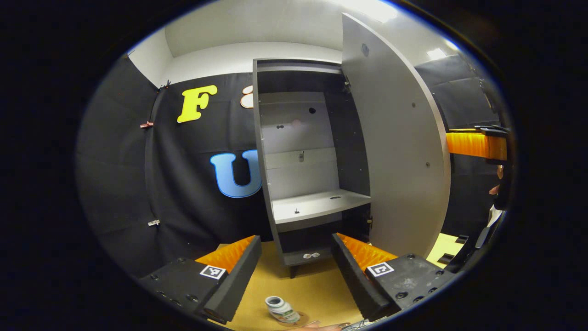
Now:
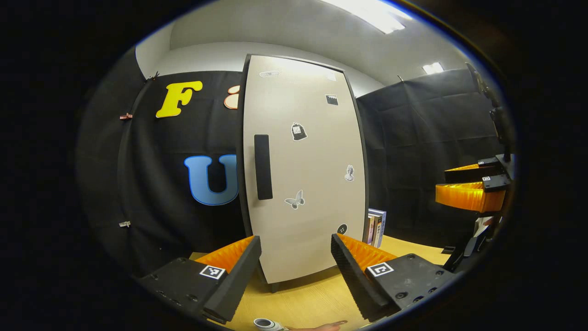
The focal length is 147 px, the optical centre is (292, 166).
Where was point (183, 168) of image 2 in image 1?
[210, 165]
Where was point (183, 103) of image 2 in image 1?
[202, 107]
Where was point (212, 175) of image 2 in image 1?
[237, 170]
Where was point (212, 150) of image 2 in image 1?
[234, 147]
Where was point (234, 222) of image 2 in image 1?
[259, 211]
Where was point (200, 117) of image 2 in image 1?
[219, 118]
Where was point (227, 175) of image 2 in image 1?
[250, 169]
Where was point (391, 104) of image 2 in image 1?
hidden
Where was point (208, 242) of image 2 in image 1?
[236, 232]
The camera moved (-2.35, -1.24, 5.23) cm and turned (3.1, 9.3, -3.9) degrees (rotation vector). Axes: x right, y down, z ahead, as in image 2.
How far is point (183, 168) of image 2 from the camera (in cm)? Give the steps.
Match in image 1: (210, 165)
Lens distortion: too large to triangulate
Depth by eye ≈ 64.8 cm
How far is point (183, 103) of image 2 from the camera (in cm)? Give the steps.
Match in image 1: (202, 107)
Lens distortion: too large to triangulate
Depth by eye ≈ 66.0 cm
